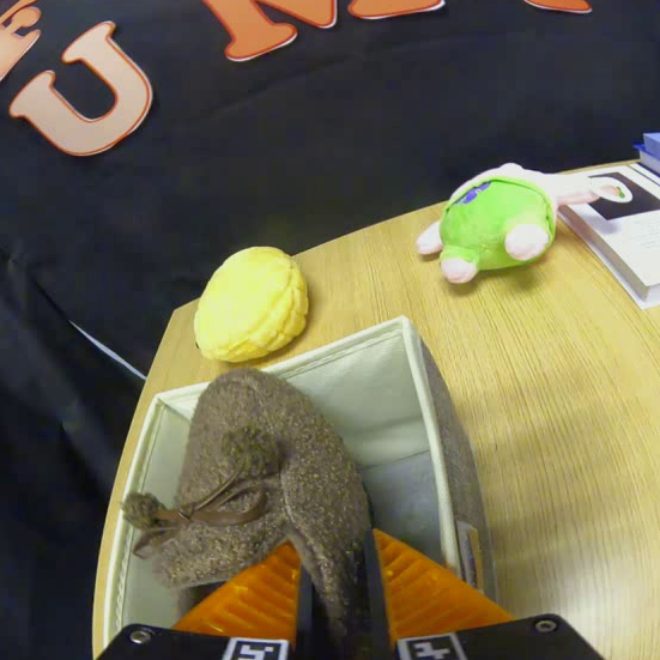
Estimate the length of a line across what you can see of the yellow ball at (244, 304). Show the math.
Physical size ≈ 13.2 cm
Edges: (198, 304), (307, 304)
Size in the image = 307 - 198 = 109 px
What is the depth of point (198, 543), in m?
0.132
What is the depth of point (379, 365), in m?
0.214
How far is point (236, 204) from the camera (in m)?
0.625
